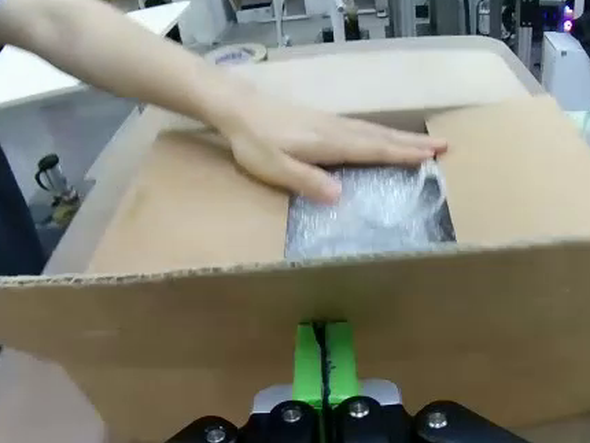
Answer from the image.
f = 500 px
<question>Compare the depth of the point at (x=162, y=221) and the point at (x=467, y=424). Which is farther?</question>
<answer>the point at (x=162, y=221)</answer>
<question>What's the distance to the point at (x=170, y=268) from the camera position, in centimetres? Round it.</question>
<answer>approximately 29cm</answer>
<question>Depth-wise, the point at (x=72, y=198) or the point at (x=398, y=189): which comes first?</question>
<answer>the point at (x=398, y=189)</answer>
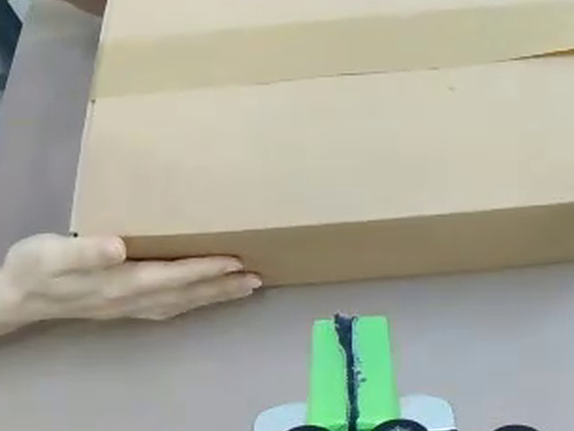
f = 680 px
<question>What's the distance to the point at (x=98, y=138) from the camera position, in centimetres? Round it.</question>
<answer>approximately 42cm</answer>
